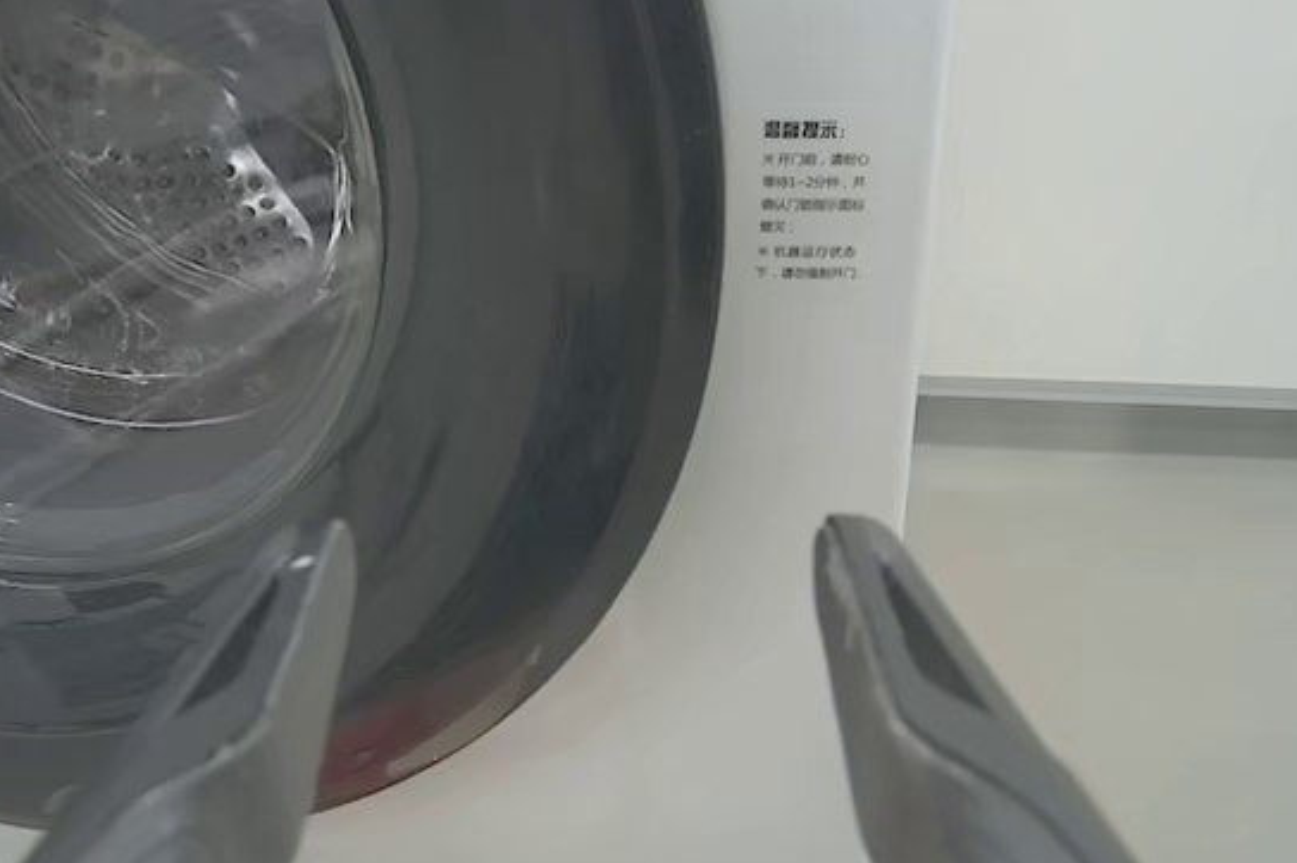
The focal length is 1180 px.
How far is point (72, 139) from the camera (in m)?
0.378
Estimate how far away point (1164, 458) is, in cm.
105.8
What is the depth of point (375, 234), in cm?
34.3
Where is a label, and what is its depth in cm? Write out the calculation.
Location: (809, 210)
Edges: (808, 285), (817, 119)
Apparent size = √((817 - 808)² + (285 - 119)²) = 166 px
True size ≈ 4.6 cm
Distance from the camera = focal length · true size / apparent size = 1180 · 4.6 / 166 = 32.7 cm
